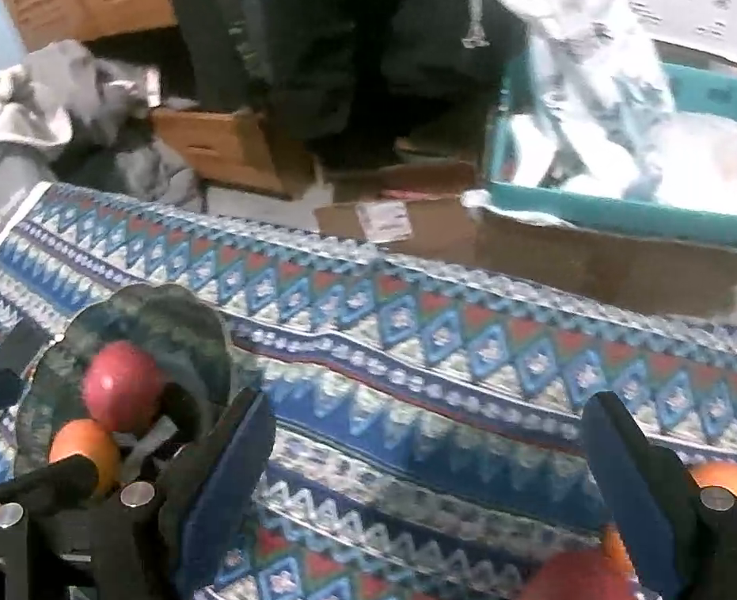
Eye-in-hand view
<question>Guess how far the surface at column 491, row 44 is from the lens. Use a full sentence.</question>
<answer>From the look of it, the surface at column 491, row 44 is 51.7 centimeters from the camera.</answer>
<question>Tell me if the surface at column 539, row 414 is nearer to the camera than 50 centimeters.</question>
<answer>yes</answer>
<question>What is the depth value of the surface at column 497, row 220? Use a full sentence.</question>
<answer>The surface at column 497, row 220 lies at roughly 51.4 centimeters from the camera.</answer>
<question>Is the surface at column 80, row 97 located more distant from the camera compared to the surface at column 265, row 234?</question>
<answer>yes</answer>
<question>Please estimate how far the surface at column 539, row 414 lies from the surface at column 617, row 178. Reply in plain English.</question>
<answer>Straight-line distance, the surface at column 539, row 414 to the surface at column 617, row 178: 30.1 centimeters.</answer>
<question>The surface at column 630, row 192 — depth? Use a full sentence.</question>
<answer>The estimated depth of the surface at column 630, row 192 from the camera is 46.7 centimeters.</answer>
